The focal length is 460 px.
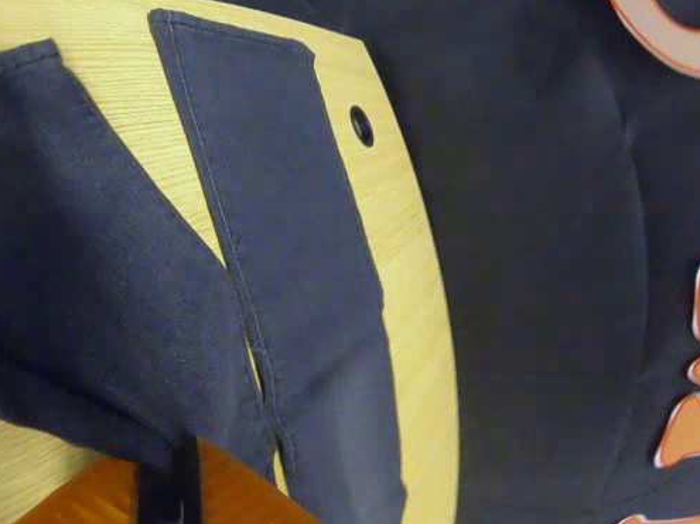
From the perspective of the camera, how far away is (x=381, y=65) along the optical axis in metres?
0.704

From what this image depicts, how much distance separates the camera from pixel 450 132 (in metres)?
0.685

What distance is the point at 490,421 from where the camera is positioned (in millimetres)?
801

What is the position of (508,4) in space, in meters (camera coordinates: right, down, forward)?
(0.287, -0.416, 0.559)

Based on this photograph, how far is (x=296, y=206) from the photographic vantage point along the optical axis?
383 millimetres

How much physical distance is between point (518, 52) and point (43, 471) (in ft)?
2.441

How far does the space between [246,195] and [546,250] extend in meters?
0.513

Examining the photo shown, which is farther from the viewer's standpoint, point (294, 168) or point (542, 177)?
point (542, 177)

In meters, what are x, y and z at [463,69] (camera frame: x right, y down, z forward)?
(0.201, -0.321, 0.635)

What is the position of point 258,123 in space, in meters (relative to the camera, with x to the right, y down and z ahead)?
(-0.070, -0.130, 0.354)

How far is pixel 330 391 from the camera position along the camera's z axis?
15.22 inches

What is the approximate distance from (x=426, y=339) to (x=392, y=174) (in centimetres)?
27.5

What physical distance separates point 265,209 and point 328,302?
117 millimetres

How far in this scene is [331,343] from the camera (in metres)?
0.398

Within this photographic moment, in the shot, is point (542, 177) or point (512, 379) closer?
point (542, 177)

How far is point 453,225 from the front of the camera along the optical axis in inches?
28.98

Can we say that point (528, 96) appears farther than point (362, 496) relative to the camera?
Yes

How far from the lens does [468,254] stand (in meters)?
0.735

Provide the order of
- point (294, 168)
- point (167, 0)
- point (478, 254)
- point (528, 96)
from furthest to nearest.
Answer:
point (478, 254), point (528, 96), point (294, 168), point (167, 0)

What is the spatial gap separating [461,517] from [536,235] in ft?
2.418

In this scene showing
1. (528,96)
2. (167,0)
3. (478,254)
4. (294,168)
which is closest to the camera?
(167,0)

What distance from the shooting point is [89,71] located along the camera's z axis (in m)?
0.213

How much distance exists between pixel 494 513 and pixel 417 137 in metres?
0.883
